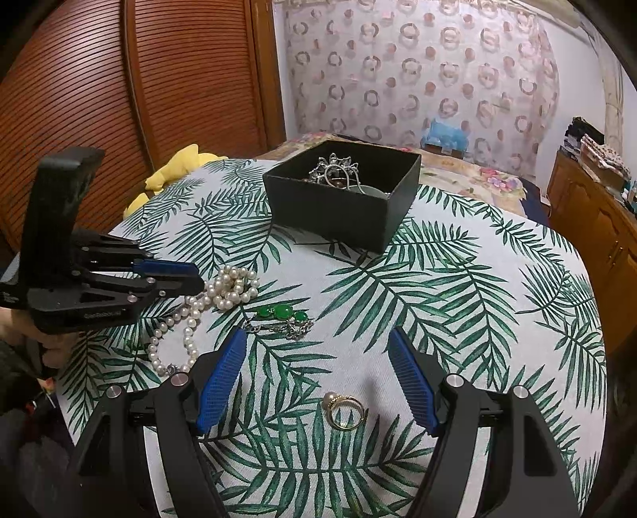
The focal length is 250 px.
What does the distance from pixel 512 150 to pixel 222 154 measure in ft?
6.702

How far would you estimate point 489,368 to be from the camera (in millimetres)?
126

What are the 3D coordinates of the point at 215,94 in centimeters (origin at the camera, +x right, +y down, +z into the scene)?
(-48.8, -83.7, 88.7)

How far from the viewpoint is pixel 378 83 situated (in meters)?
1.527

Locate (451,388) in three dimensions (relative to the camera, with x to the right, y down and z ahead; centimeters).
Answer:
(4.6, 4.1, 6.7)

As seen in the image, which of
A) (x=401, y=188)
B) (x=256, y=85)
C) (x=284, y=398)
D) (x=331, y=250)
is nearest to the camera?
(x=284, y=398)

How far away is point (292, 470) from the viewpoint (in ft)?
0.328

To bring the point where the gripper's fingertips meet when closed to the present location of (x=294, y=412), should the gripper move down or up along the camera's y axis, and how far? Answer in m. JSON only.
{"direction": "down", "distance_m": 0.048}

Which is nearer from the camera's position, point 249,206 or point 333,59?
point 249,206

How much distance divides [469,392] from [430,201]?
260 mm

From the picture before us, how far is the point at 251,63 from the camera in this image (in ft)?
3.130

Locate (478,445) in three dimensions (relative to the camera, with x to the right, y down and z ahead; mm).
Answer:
(95, 104, 92)

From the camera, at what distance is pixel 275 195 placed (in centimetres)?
23.3

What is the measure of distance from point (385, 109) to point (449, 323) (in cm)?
207.5

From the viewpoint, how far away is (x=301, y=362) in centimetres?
15.0

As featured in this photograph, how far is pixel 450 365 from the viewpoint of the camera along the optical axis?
0.440ft

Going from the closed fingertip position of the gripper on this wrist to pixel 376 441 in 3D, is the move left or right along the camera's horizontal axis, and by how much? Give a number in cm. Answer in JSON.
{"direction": "right", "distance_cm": 3.2}

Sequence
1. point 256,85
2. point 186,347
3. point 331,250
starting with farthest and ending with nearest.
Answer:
point 256,85, point 331,250, point 186,347

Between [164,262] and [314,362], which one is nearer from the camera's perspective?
[314,362]

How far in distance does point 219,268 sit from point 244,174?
0.230 meters

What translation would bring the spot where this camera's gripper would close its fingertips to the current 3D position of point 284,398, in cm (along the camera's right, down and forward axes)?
(-2.1, 4.2, 0.4)

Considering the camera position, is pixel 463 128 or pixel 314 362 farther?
pixel 463 128

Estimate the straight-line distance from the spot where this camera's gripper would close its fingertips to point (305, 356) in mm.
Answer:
32

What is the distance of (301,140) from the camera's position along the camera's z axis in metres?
1.335

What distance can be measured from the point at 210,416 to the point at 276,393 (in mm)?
76

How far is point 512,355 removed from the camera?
12.8cm

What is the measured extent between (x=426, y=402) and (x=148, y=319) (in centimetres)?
22.1
